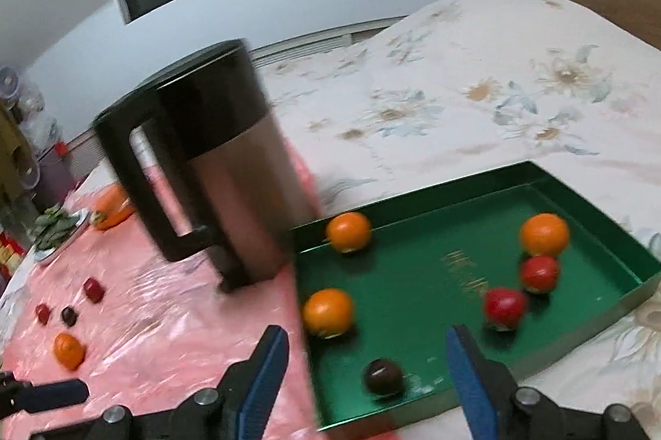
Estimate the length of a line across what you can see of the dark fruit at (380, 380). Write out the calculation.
Physical size ≈ 2.6 cm
Endpoints: (366, 388), (402, 370)
Apparent size = √((402 - 366)² + (388 - 370)²) = 40 px
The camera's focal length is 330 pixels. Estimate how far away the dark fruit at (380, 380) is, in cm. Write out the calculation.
Depth = focal length · physical size / apparent size = 330 · 2.6 / 40 = 21.4 cm
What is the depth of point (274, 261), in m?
0.342
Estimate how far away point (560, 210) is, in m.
0.327
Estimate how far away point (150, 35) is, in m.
1.384
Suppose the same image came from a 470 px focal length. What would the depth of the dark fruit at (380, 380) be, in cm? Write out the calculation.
Depth = focal length · physical size / apparent size = 470 · 2.6 / 40 = 30.6 cm
